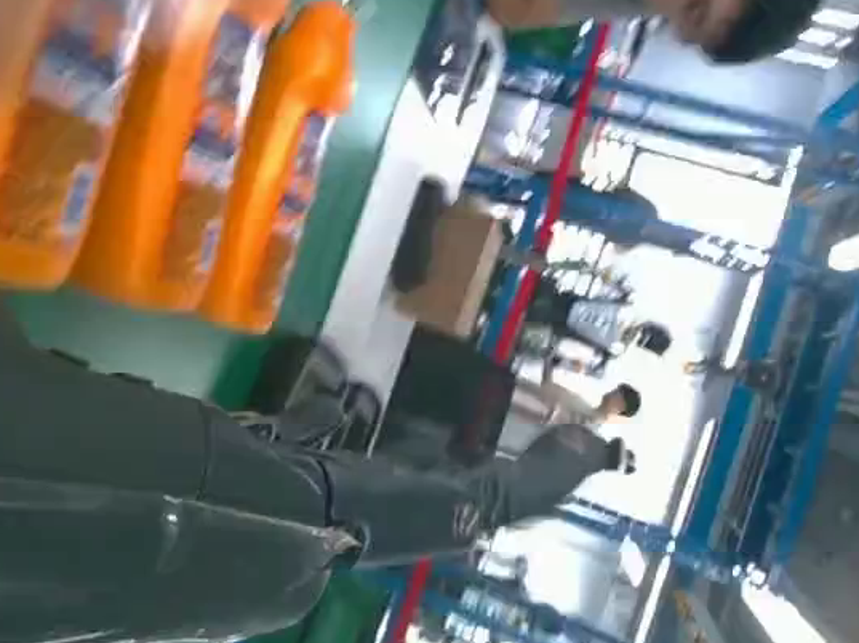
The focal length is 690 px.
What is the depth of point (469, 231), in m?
1.170
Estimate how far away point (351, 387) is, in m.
0.920
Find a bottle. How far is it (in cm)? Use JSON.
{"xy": [304, 87], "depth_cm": 52.6}
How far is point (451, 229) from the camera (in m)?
1.149
